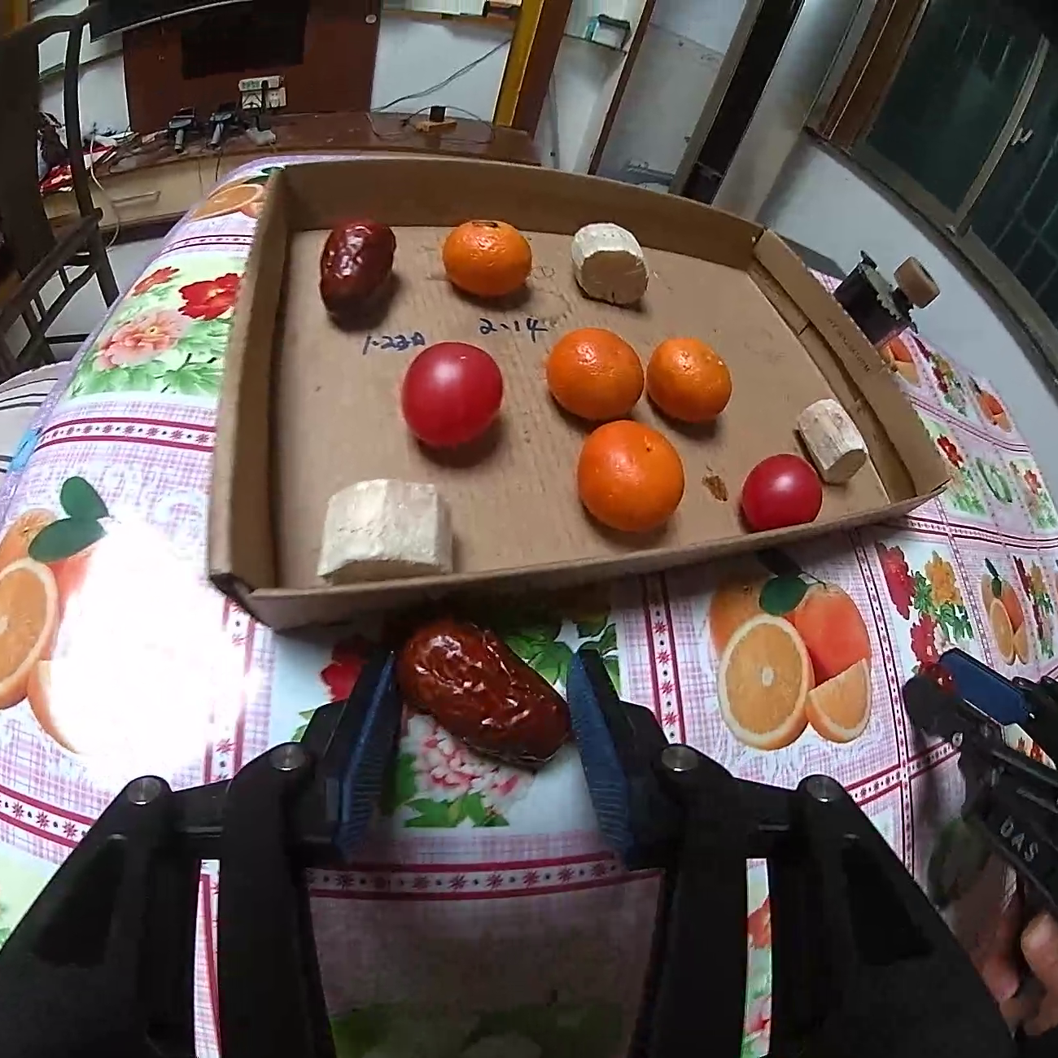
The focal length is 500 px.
If the robot picked up the cardboard box at [238, 383], would it need to carry it left or right to reach the big wrinkled date?
1) left
2) right
2
Can you tell me if the big wrinkled date is narrow enough for a gripper that opens to 1 centimeter?
1) Yes
2) No
2
Ignoring left and right, is the cardboard box at [238, 383] up or down from the big wrinkled date in the picture?
1) up
2) down
1
